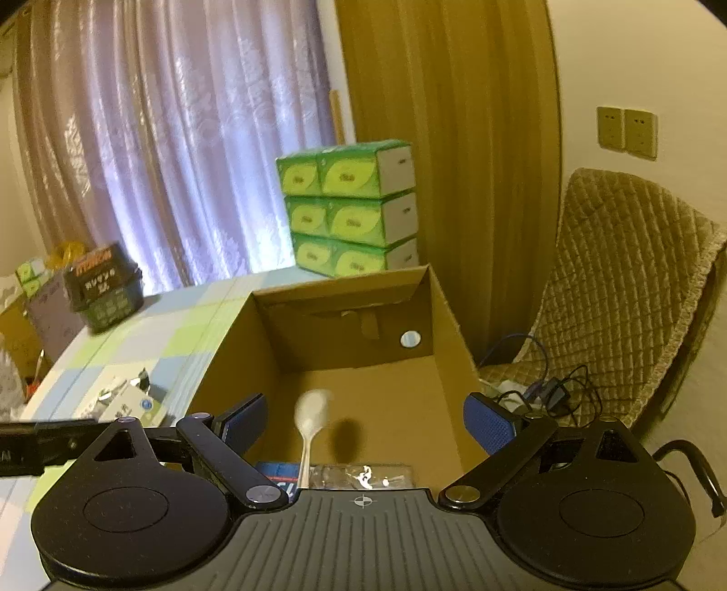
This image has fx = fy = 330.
Estimate how far from the lens the spot at x=209, y=314 is.
a: 24.7in
b: 15.3in
Answer: a
If you measured from the camera, how much farther would the spot at x=377, y=162 be than the spot at x=156, y=434?
a: 9.6in
b: 15.3in
Answer: b
Estimate depth: the spot at x=389, y=145.
a: 70.9in
b: 36.4in
c: 18.7in
d: 9.6in
Answer: c
Tell me the distance from the viewpoint to the spot at x=451, y=237.
a: 29.9in
b: 82.0in
c: 49.5in
d: 18.0in
Answer: a
How far do you reckon the spot at x=156, y=434 is from the spot at x=451, y=237?
a: 15.9in
b: 29.9in
c: 56.4in
d: 8.4in
Answer: b
